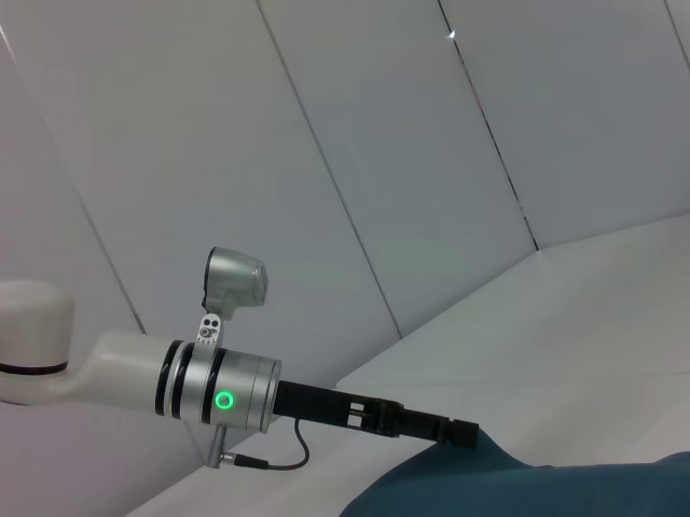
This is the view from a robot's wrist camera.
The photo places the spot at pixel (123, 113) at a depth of 0.974m.
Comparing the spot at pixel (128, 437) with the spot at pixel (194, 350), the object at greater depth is the spot at pixel (128, 437).
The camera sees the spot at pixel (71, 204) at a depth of 0.917m.
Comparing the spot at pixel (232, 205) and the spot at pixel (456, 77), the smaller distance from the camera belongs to the spot at pixel (232, 205).
